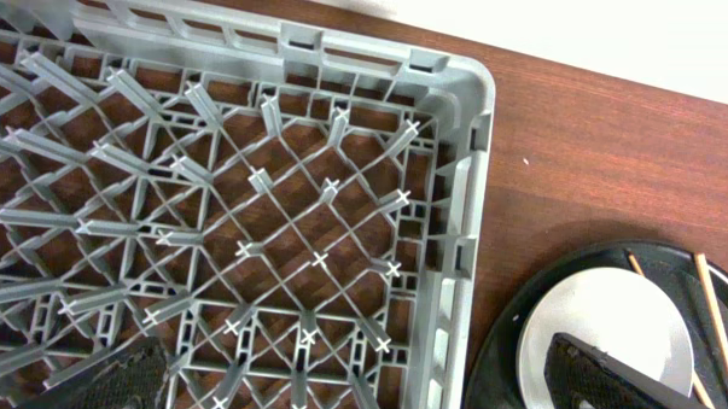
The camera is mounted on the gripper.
- State the lateral offset of the pale plate at pixel <606, 305> with respect to the gripper tips.
- right 250mm
- depth from camera for the pale plate at pixel <606, 305>
- 393mm
